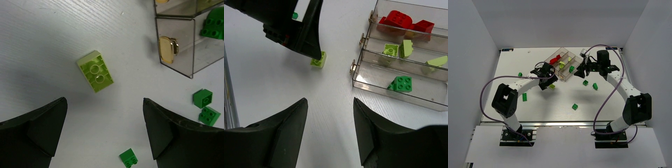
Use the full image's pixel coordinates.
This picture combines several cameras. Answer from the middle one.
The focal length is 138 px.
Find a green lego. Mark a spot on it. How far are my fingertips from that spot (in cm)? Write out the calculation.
Where the fingertips would meet: at (330, 101), depth ≈ 14.9 cm
Green lego: at (403, 84), depth ≈ 29.6 cm
Ahead = object depth − fingertip depth = 29.6 − 14.9 = 14.7 cm
Right of the fingertips ≈ 15.3 cm
Down from the fingertips ≈ -2.1 cm
Straight-line distance = √(ahead² + right² + down²) = √(14.7² + 15.3² + (-2.1)²) = 21.3 cm
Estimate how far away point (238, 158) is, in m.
0.049
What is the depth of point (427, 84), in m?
0.341
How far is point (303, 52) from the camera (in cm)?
25.6
